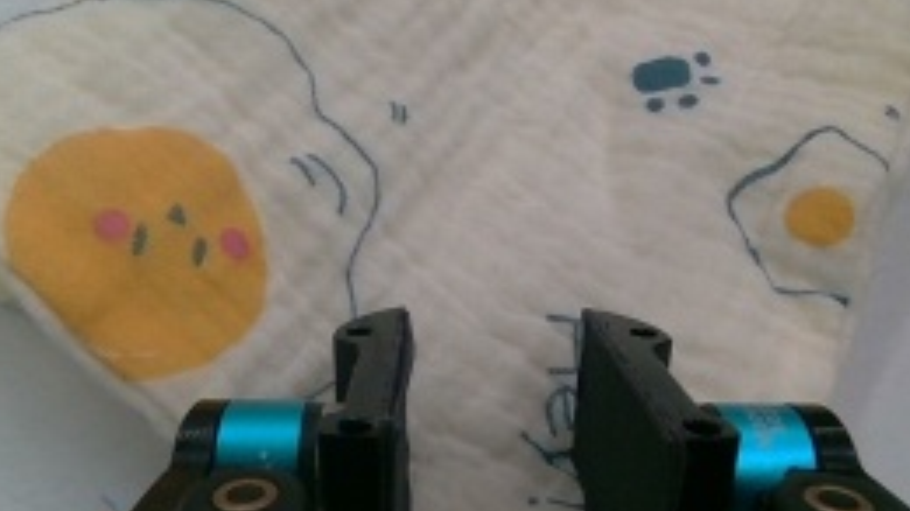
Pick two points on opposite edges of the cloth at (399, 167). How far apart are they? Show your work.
Physical span ~ 13.3 cm
Edges: (23, 14), (839, 348)
Span in pixels = sqrt((839 - 23)**2 + (348 - 14)**2) = 882 px
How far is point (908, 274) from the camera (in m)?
0.13
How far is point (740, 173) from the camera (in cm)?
12.9
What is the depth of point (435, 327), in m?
0.10
